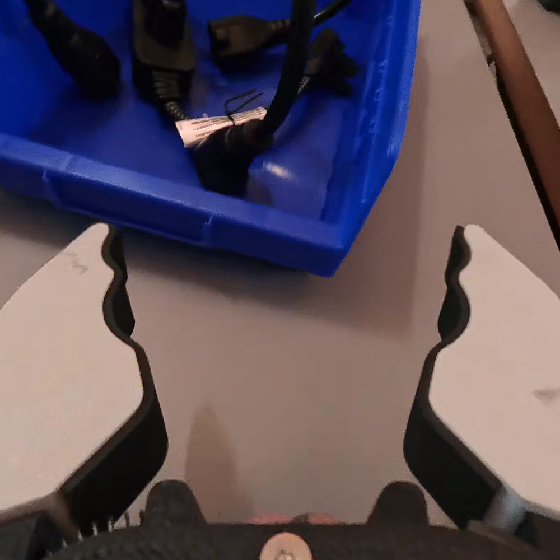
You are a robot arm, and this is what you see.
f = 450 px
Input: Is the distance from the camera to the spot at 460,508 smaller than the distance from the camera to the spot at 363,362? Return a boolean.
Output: True
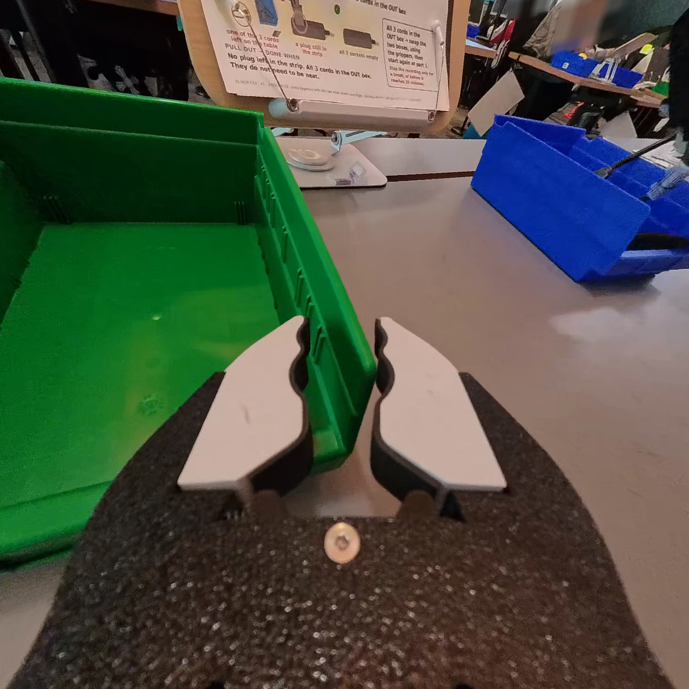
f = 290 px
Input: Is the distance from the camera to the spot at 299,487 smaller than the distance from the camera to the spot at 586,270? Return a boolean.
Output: True
